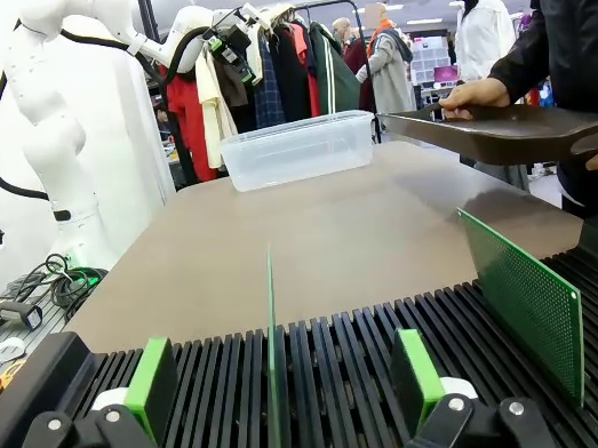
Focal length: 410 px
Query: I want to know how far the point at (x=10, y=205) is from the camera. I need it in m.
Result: 1.477 metres
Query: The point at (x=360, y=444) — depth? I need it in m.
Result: 0.181 metres
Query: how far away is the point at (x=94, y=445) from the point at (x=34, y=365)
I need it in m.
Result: 0.210 metres
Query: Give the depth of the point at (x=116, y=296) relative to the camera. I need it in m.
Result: 0.430 metres
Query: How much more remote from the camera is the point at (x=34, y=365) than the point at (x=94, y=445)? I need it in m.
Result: 0.154 metres
